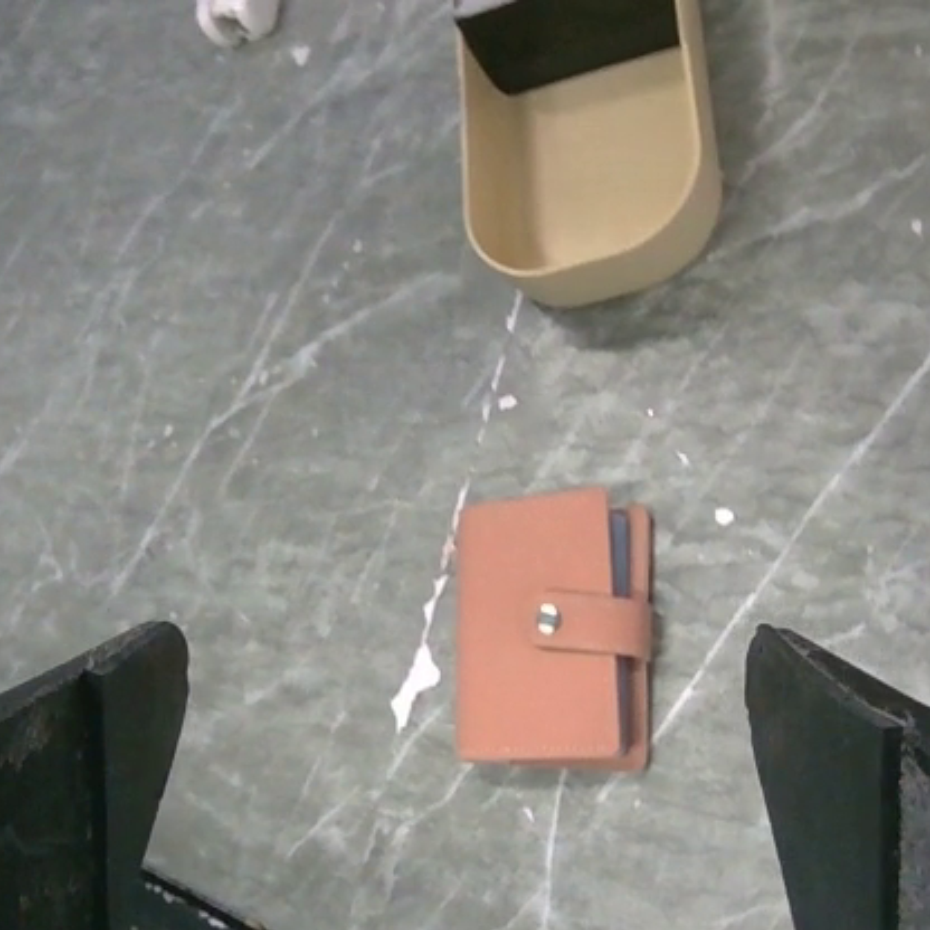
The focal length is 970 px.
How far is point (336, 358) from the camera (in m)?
0.484
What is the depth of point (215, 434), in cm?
51.0
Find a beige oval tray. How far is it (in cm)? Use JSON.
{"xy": [591, 157], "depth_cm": 43.2}
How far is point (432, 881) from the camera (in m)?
0.404
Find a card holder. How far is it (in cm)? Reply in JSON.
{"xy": [551, 553], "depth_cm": 38.8}
